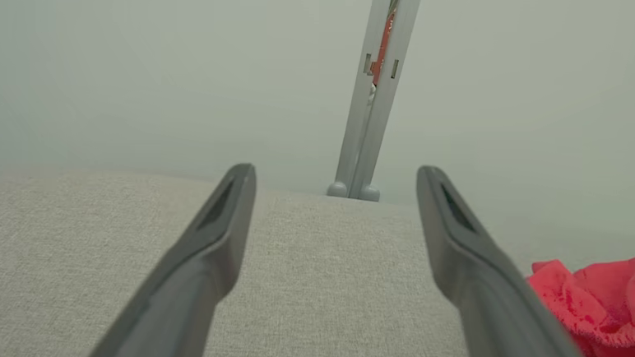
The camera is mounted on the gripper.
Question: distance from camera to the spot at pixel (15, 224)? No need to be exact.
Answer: Around 34 cm.

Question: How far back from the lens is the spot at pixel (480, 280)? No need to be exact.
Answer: Its depth is about 7 cm.

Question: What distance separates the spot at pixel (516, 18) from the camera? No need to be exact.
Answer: Somewhere near 70 cm.

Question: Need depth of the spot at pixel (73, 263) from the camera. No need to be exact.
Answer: It's roughly 31 cm from the lens.

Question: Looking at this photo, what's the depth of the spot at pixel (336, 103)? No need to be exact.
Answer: Estimated at 74 cm.

